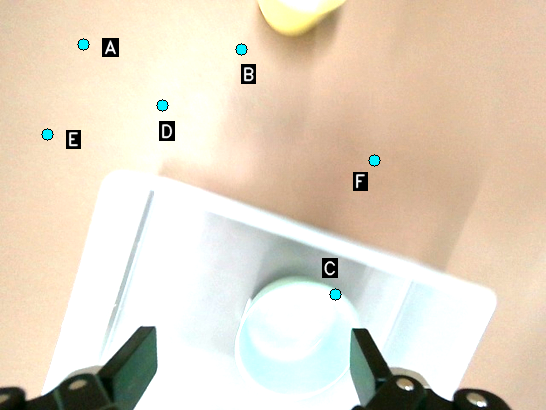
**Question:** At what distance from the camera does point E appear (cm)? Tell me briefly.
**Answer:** Roughly 28.5 cm from the viewpoint.

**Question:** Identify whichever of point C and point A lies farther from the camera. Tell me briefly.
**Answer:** point C

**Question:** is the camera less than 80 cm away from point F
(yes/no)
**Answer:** Yes

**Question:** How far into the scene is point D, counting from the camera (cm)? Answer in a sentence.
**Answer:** The depth is 29.1 cm.

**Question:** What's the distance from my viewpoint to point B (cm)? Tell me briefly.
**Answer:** 29.2 cm, roughly.

